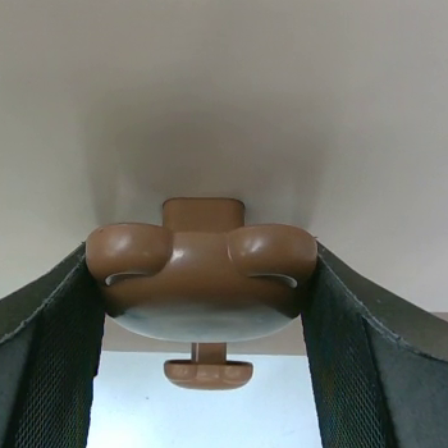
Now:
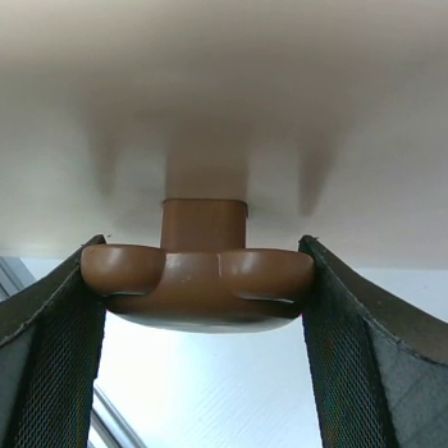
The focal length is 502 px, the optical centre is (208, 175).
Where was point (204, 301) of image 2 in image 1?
moved
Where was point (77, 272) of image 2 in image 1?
on the gripper
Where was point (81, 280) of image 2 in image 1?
on the gripper
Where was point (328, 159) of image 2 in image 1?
moved
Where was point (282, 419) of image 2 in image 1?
out of view
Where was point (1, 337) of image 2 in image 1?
on the gripper
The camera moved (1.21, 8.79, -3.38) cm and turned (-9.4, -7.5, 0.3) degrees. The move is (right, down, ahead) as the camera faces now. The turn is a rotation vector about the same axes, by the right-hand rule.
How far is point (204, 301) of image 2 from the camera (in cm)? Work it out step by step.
In image 1: it moved, so can't triangulate
Estimated depth ≈ 12.1 cm
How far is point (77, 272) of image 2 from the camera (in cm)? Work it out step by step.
In image 1: it moves with the camera, so can't triangulate
Estimated depth ≈ 11.3 cm
